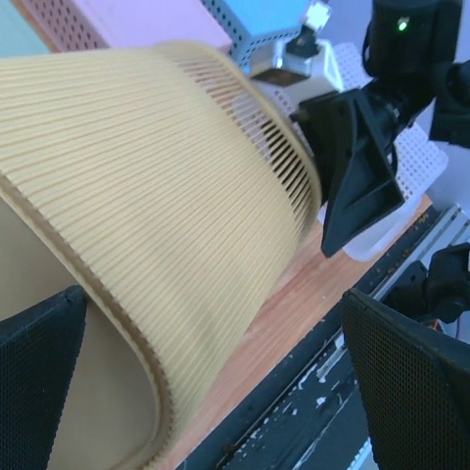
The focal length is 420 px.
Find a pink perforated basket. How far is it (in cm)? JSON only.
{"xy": [83, 24], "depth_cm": 53.6}
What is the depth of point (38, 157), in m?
0.159
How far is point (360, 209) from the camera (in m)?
0.340
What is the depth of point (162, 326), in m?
0.158
